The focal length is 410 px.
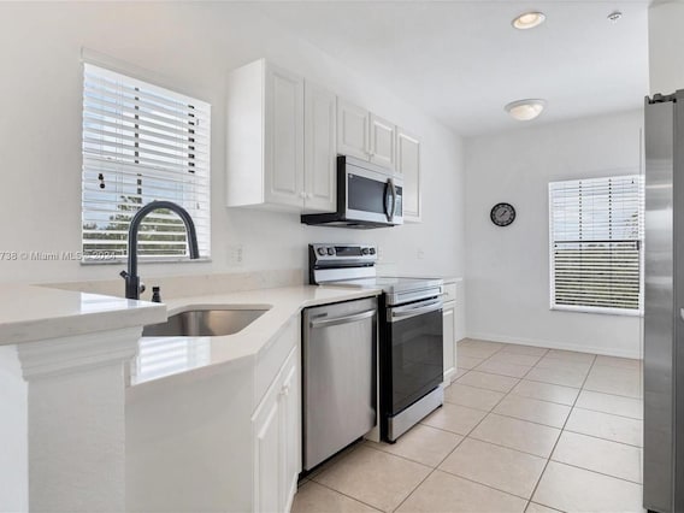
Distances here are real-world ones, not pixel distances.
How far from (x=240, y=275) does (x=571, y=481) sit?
6.65ft

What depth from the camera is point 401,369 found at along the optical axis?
2.49 meters

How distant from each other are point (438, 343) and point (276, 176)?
1.68 meters

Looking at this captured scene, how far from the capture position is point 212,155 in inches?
89.8

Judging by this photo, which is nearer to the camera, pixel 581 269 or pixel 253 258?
pixel 253 258

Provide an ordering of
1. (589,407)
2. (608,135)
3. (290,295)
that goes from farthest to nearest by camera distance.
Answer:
(608,135) → (589,407) → (290,295)

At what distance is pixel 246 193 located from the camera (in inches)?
88.4

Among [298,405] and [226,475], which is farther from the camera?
[298,405]

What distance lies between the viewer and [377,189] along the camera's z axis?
2964 mm

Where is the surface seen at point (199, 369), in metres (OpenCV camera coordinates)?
(-0.28, 0.22, 0.80)

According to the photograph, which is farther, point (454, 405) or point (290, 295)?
point (454, 405)

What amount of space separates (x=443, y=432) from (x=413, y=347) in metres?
0.55

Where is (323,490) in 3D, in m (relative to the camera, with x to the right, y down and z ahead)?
(-0.09, 1.11, 1.95)

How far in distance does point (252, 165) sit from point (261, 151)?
0.10 m

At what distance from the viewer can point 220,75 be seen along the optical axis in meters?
2.32

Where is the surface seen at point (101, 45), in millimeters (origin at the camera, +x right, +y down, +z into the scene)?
(-1054, -928, 1817)

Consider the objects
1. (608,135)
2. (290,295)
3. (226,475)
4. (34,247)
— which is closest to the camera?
(226,475)

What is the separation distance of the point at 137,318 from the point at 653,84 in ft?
9.66

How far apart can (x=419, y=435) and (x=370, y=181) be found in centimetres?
170

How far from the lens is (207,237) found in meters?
2.25

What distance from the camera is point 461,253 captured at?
5298 mm

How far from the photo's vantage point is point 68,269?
1.69m

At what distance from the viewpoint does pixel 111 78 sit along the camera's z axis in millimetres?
1877
